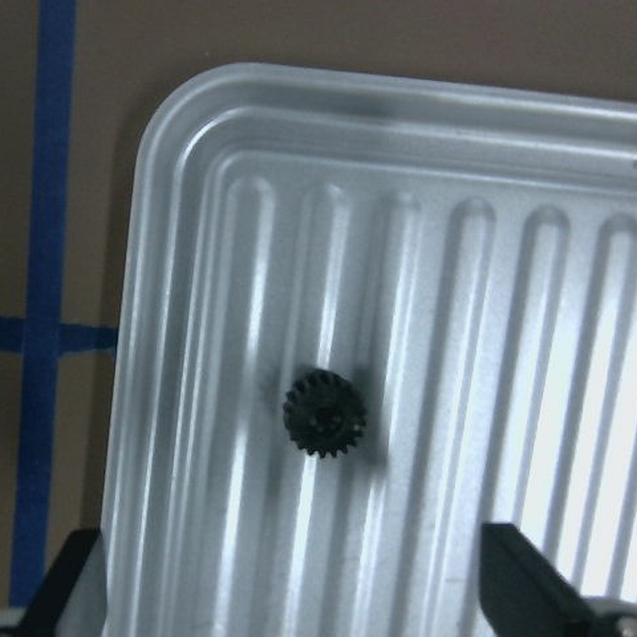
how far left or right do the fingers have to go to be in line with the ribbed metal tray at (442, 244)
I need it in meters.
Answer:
right 0.042 meters
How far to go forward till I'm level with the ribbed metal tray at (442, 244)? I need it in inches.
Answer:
0.7 inches
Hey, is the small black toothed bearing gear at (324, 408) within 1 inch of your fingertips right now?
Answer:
no
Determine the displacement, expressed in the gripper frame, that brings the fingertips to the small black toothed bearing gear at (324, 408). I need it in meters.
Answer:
right 0.010 meters, up 0.034 meters and forward 0.006 meters
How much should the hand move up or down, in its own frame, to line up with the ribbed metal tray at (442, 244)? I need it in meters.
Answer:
up 0.076 meters
